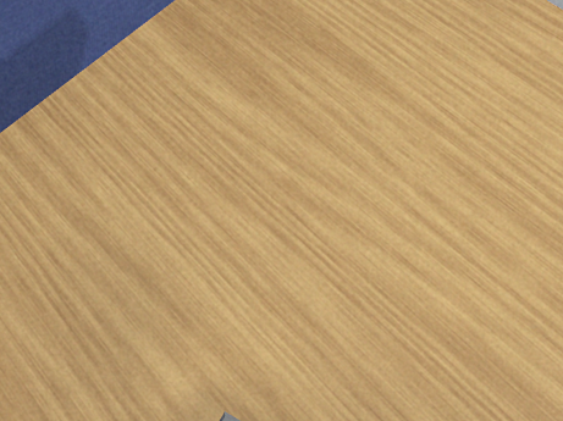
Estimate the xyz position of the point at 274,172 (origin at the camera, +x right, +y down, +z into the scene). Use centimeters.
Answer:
(-0.3, -1.8, 31.0)

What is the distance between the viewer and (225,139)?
1.061 ft

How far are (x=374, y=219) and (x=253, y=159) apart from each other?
65 millimetres

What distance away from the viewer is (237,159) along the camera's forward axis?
1.040 feet

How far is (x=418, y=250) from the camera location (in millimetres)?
281

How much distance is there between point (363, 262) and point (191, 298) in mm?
76

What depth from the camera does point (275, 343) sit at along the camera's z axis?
273 millimetres

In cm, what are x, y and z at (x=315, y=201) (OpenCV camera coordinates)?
(1.5, -0.4, 30.0)

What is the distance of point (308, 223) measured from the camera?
11.63 inches

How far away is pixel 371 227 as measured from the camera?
28.9 cm

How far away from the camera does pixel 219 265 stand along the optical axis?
293 mm

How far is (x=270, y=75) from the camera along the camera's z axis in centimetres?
33.7

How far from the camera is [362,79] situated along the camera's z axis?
1.070ft

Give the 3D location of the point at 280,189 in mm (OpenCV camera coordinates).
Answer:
(-1, -9, 306)
